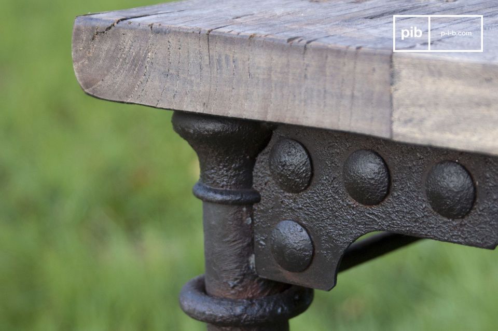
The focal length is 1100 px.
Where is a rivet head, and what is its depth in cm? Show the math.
Pixel: (450, 190)
Edge pixels: (441, 162), (459, 218)
Apparent size = √((459 - 441)² + (218 - 162)²) = 59 px
Actual size ≈ 2.8 cm
Distance = focal length × actual size / apparent size = 1100 × 2.8 / 59 = 52.2 cm
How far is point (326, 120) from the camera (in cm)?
51.3
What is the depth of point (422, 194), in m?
0.533
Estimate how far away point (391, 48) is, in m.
0.493
